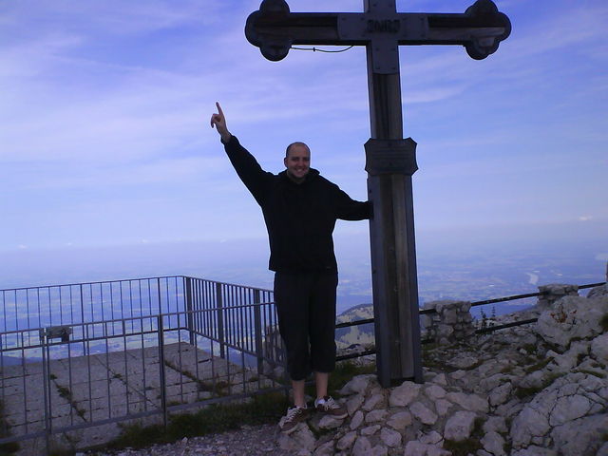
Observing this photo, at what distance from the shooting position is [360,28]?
19.0 ft

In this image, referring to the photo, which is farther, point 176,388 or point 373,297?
point 176,388

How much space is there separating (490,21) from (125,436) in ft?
19.0

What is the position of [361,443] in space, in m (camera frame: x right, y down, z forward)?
(0.50, 1.89, 4.95)

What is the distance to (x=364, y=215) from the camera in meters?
5.79

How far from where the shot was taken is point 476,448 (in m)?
4.74

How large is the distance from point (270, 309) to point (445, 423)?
2.24m

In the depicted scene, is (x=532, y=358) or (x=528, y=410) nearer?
(x=528, y=410)

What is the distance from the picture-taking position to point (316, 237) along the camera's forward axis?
5.30 meters

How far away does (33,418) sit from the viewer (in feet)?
20.7

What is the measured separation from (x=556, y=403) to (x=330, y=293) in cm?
214

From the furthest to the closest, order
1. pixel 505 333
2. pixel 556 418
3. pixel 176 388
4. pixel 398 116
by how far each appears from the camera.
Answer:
pixel 505 333, pixel 176 388, pixel 398 116, pixel 556 418

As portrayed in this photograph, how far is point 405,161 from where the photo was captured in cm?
575

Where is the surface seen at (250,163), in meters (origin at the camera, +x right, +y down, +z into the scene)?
(-0.51, -0.61, 5.36)

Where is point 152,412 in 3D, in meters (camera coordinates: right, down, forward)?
(-1.51, 1.85, 5.64)

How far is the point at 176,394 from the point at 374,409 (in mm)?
2525

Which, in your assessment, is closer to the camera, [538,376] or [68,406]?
[538,376]

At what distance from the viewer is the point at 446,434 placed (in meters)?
4.90

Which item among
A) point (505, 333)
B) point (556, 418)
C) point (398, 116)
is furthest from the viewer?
point (505, 333)

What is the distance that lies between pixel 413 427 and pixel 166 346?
19.0 ft

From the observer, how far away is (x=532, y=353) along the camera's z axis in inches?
263

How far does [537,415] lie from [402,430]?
115cm

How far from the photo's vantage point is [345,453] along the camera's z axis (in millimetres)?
4953
